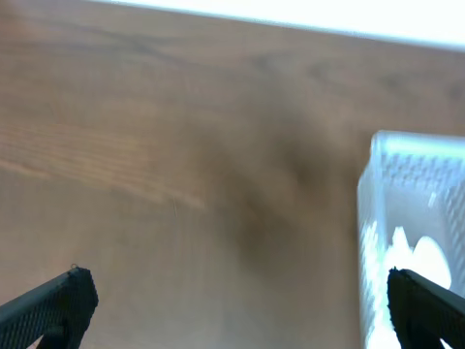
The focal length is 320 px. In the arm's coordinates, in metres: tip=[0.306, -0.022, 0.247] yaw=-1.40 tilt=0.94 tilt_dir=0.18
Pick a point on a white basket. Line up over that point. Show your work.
White basket: pixel (439, 188)
Where the gripper would land: (236, 323)
Error right in the picture ≈ 0.244 m
Error up in the picture ≈ 0.149 m
Picture right, in the arm's axes = (cos(yaw), sin(yaw)) = (cos(-1.40), sin(-1.40)) = (0.170, -0.985)
Picture up, in the arm's axes = (-sin(yaw), cos(yaw)) = (0.985, 0.170)
Move = error right × picture right + error up × picture up = 0.244 × (0.170, -0.985) + 0.149 × (0.985, 0.170) = (0.188, -0.215) m
Target = tip + move = (0.306, -0.022) + (0.188, -0.215) = (0.494, -0.237) m
Distance to move = √(0.188² + (-0.215)²) = 0.286 m
Lined up before the move (within 0.02 m)? 0.286 ≥ 0.02, so no
